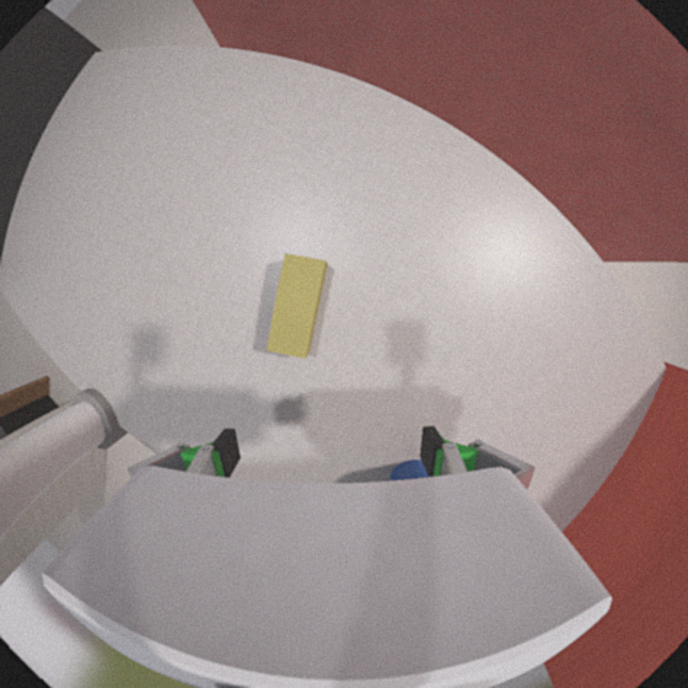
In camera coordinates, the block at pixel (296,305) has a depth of 22 centimeters.
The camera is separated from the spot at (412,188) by 23 centimeters.
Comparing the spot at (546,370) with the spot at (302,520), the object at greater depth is the spot at (546,370).
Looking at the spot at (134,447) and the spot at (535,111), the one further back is the spot at (134,447).
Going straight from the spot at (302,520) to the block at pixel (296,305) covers 18 centimeters.
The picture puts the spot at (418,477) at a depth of 25 centimeters.
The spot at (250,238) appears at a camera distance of 24 centimeters.
